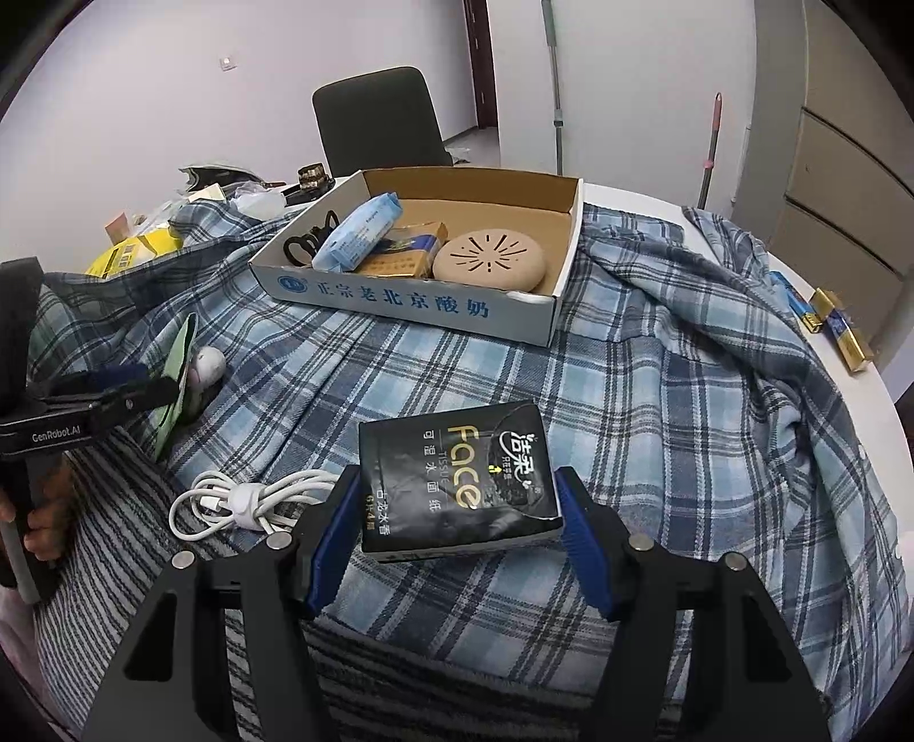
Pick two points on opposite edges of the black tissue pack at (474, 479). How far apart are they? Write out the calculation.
Real size ≈ 5.9 cm
Edges: (365, 495), (551, 469)
Size in the image = √((551 − 365)² + (495 − 469)²) = 188 px
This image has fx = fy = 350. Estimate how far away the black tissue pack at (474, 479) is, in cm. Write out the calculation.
Distance = focal length × real size / size in the image = 350 × 5.9 / 188 = 11.0 cm
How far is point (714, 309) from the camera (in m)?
0.17
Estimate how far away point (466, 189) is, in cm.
31.7
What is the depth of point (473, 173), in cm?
30.0
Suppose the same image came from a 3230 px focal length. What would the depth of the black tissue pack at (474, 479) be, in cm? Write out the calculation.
Distance = focal length × real size / size in the image = 3230 × 5.9 / 188 = 101.4 cm
